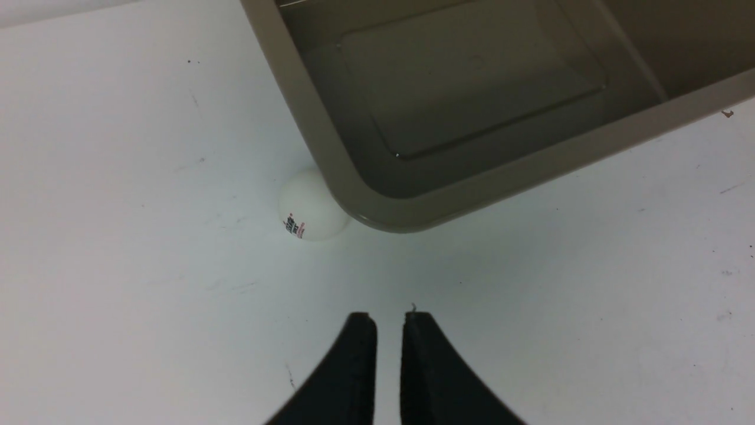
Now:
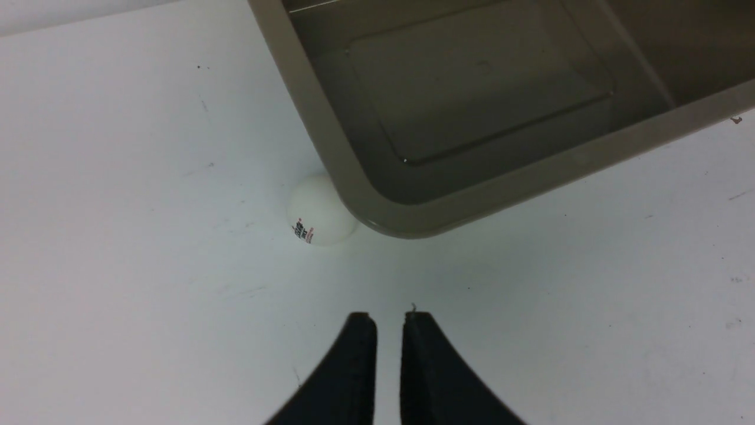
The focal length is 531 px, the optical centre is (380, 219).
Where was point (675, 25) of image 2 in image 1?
[667, 18]
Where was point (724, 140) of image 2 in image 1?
[716, 134]
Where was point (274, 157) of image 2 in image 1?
[266, 153]
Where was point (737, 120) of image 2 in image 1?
[728, 114]
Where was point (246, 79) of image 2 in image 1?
[236, 74]
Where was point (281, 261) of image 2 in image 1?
[273, 256]
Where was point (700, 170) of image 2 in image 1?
[692, 164]
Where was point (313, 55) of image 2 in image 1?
[304, 49]
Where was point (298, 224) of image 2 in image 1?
[289, 219]
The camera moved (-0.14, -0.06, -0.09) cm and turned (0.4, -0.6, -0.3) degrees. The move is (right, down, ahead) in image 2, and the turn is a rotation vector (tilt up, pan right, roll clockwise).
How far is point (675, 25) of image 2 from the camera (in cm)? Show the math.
In image 1: (667, 18)
Lens distortion: small
With the camera's turn undone = (667, 18) rotated by (-0.4, 0.6, 0.3) degrees = (675, 23)
Parallax in y = 23 - 25 = -2 px, too small to triangulate
Estimated depth ≈ 37.7 cm
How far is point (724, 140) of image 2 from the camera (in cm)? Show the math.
In image 1: (716, 134)
Lens distortion: small
With the camera's turn undone = (716, 134) rotated by (-0.4, 0.6, 0.3) degrees = (724, 139)
Parallax in y = 139 - 140 = -1 px, too small to triangulate
Estimated depth ≈ 38.3 cm
